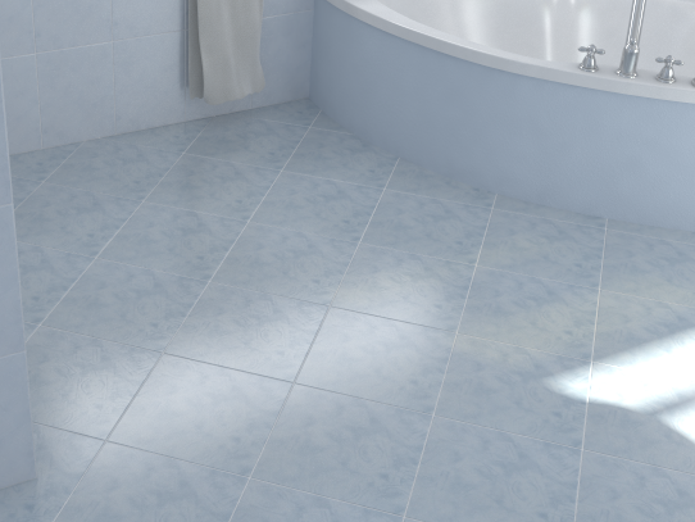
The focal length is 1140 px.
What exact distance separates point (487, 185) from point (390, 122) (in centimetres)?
39

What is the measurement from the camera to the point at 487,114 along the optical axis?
3.45 metres

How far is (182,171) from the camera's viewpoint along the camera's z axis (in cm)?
354

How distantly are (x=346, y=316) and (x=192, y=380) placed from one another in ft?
1.54

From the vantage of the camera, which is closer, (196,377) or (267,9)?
(196,377)

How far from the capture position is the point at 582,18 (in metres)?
4.15

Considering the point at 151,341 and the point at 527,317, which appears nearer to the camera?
the point at 151,341

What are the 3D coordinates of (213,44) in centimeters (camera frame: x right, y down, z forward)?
(-44, -71, 365)

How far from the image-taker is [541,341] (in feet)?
9.60

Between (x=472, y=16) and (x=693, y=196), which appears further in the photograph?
(x=472, y=16)

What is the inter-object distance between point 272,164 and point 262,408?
1.19m

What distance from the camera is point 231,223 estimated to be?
10.8ft

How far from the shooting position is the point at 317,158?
3.68 meters

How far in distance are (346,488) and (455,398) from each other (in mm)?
408

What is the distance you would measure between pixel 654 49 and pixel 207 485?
101 inches

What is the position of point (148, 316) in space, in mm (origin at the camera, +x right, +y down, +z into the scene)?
(-509, 141, 2888)

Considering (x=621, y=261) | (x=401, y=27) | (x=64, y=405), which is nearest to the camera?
(x=64, y=405)

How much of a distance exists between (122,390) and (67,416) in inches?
5.8

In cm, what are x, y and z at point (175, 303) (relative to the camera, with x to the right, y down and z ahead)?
(-45, 11, 294)

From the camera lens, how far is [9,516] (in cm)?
228

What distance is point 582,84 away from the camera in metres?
3.27

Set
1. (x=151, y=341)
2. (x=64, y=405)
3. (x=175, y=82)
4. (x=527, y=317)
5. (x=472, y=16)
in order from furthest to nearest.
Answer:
(x=472, y=16) → (x=175, y=82) → (x=527, y=317) → (x=151, y=341) → (x=64, y=405)

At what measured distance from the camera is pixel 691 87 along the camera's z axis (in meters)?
3.22
